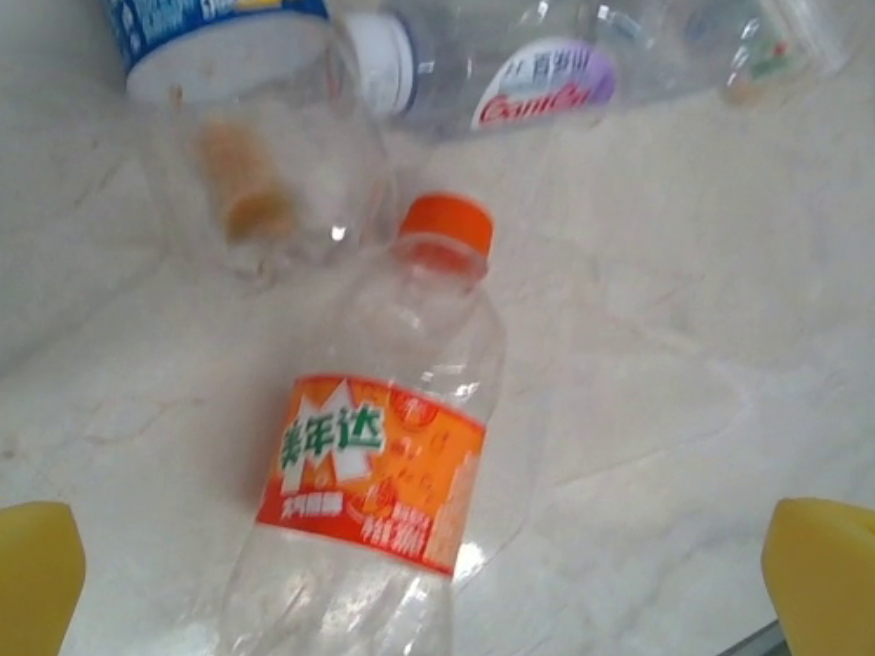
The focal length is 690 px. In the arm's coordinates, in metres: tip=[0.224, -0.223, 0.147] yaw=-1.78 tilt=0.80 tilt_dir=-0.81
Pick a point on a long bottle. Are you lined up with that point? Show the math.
Long bottle: pixel (340, 602)
Spot straight below the gripper: (201, 467)
Offset right in the picture ~ 0.024 m
Offset up in the picture ~ -0.031 m
Picture right, in the arm's axes = (cos(yaw), sin(yaw)) = (cos(-1.78), sin(-1.78)) = (-0.208, -0.978)
Picture up, in the arm's axes = (-sin(yaw), cos(yaw)) = (0.978, -0.208)
Move = offset right * picture right + offset up * picture up = 0.024 * (-0.208, -0.978) + (-0.031) * (0.978, -0.208) = (-0.035, -0.017) m
New position = tip + move = (0.224, -0.223) + (-0.035, -0.017) = (0.189, -0.240) m
Length of the move = sqrt((-0.035)**2 + (-0.017)**2) = 0.039 m
Lined up (within 0.02 m)? 0.039 >= 0.02, so no
